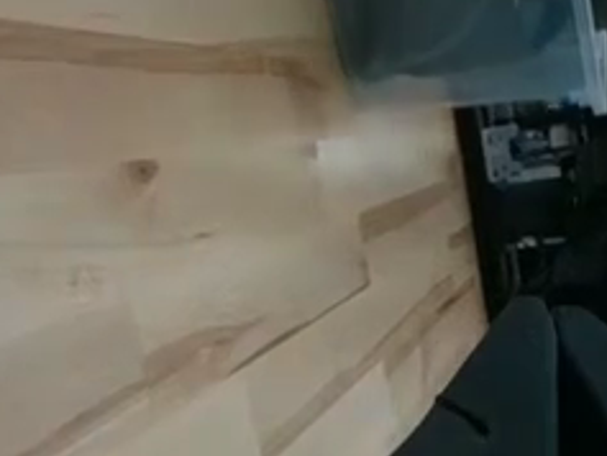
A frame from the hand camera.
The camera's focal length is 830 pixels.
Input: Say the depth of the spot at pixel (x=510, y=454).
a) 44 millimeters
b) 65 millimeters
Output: b
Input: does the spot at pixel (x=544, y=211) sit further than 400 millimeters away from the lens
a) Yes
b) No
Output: a
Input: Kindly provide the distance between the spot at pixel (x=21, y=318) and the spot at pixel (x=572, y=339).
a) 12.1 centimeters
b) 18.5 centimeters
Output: b
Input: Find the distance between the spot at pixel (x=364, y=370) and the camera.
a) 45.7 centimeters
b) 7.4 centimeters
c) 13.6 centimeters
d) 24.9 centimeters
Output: a
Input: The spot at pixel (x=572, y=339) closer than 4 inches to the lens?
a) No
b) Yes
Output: b
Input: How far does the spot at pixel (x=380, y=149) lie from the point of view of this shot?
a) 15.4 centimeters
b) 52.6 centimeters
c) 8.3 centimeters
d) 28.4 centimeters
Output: b
